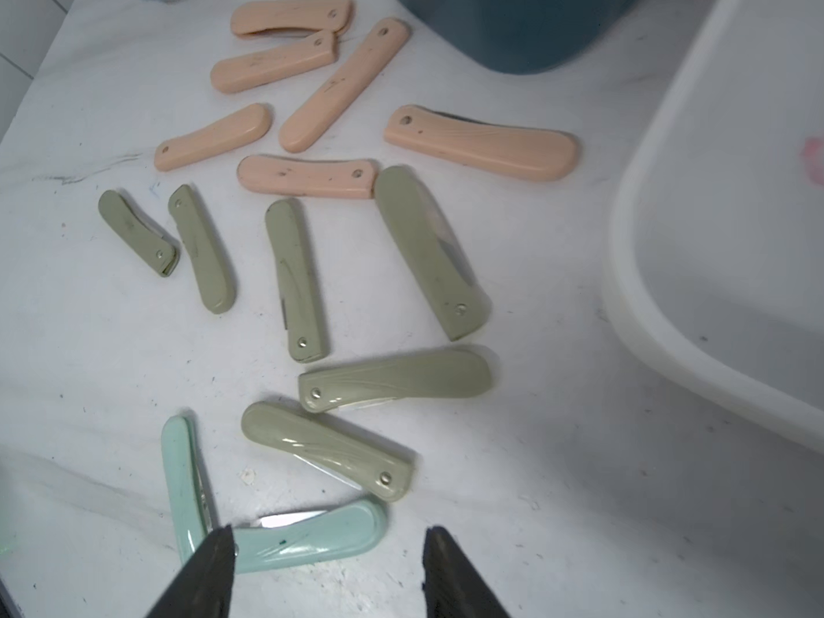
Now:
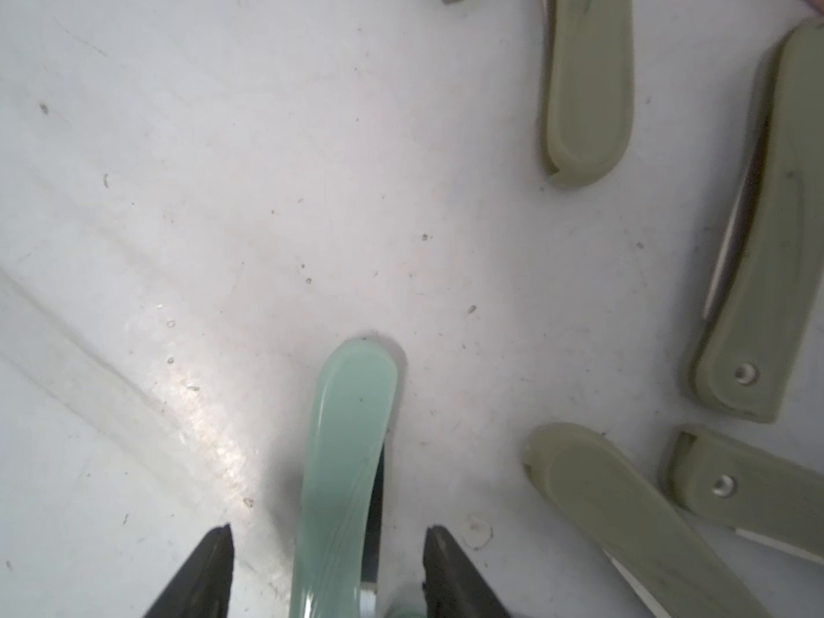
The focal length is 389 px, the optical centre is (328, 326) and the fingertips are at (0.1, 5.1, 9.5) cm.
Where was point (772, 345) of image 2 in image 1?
[306, 324]
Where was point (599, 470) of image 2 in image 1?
[264, 416]
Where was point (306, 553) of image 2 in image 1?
[176, 520]
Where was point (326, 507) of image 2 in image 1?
[177, 495]
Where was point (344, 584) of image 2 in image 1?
[195, 527]
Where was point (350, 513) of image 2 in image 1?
[185, 492]
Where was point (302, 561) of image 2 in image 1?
[176, 525]
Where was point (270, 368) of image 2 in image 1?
[153, 449]
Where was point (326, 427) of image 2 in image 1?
[168, 460]
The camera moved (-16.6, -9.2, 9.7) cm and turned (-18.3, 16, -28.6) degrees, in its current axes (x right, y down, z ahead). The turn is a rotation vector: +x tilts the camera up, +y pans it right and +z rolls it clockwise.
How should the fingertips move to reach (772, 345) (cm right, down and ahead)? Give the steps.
In image 1: (306, 324)
Lens distortion: small
With the camera's turn undone = (306, 324) rotated by (18.3, -16, 28.6) degrees = (229, 155)
Disparity in x = 229 − 772 = -543 px
Pixels from centre = 229 − 328 = -99 px
Depth = (focal length × move right − pixels from centre × move ahead) ÷ disparity = (389 × (-16.6) − (-99) × 9.7) ÷ (-543) = (-6457.4 − (-960.3)) ÷ (-543) = -5497.1 ÷ (-543) = 10.1 cm
Right of the camera = (x − centre x) × depth ÷ focal length = (772 − 328) × 10.1 ÷ 389 = 11.5 cm
Down from the camera = (y − centre y) × depth ÷ focal length = (345 − 326) × 10.1 ÷ 389 = 0.5 cm
Offset = (right, down, depth) − fingertips = (11.5, 0.5, 10.1) − (0.1, 5.1, 9.5) = (11.4, -4.6, 0.6) cm
Is that point where the fingertips would close? no
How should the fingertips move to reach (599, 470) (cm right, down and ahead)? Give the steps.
In image 1: (264, 416)
Lens distortion: small
With the camera's turn undone = (264, 416) rotated by (18.3, -16, 28.6) degrees = (141, 223)
Disparity in x = 141 − 599 = -458 px
Pixels from centre = 141 − 328 = -187 px
Depth = (focal length × move right − pixels from centre × move ahead) ÷ disparity = (389 × (-16.6) − (-187) × 9.7) ÷ (-458) = (-6457.4 − (-1813.9)) ÷ (-458) = -4643.5 ÷ (-458) = 10.1 cm
Right of the camera ≈ 7.0 cm
Down from the camera ≈ 3.5 cm
Offset = (right, down, depth) − fingertips = (7.0, 3.5, 10.1) − (0.1, 5.1, 9.5) = (6.9, -1.6, 0.6) cm
Is that point where the fingertips would close? no
